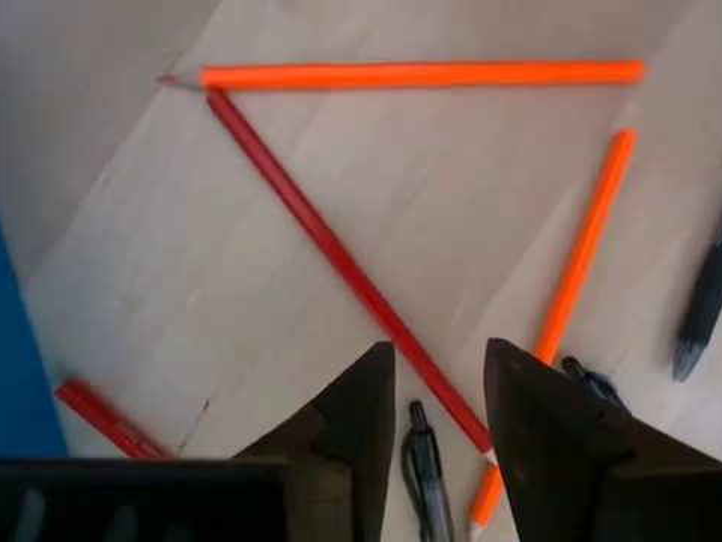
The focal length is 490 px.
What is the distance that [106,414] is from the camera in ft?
0.554

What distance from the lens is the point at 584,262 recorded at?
181 mm

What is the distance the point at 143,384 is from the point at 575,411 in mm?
149

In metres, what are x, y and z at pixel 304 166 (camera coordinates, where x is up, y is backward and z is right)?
(0.036, -0.172, -0.019)

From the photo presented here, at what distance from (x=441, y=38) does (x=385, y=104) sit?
3.1 centimetres

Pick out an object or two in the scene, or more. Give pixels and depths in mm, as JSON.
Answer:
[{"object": "red pencil", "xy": [334, 258], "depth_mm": 172}]

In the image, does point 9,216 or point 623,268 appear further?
point 623,268

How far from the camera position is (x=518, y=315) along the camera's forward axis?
0.184m

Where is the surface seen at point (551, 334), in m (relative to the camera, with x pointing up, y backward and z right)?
(-0.024, -0.182, 0.073)

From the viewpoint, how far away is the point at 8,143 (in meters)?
0.161

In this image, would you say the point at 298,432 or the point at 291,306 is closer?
the point at 298,432

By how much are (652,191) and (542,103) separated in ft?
0.186

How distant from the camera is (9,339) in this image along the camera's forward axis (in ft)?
0.491

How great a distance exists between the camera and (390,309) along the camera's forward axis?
17.6cm

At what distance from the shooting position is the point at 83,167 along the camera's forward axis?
164 millimetres

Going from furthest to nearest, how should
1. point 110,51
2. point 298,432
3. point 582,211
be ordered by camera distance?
point 582,211 → point 110,51 → point 298,432

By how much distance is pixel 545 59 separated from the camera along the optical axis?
0.580 feet
